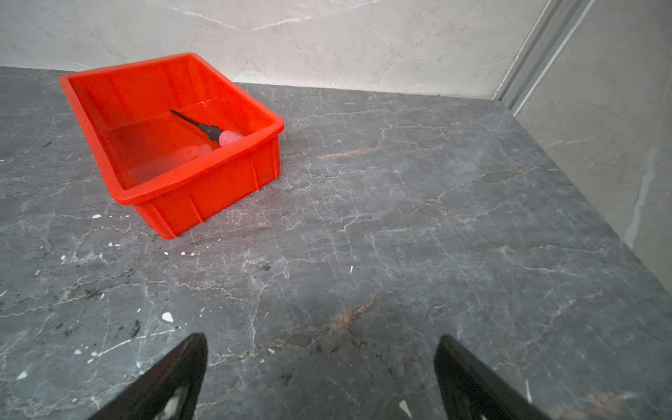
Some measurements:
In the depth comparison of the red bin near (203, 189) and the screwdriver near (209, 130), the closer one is the red bin.
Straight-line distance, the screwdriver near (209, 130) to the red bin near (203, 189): 10.9 centimeters.
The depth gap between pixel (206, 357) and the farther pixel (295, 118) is 22.6 centimeters.
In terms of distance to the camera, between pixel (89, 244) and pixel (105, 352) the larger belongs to pixel (89, 244).
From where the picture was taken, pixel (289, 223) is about 21.3 centimeters away.
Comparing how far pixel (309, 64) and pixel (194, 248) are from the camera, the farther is pixel (309, 64).
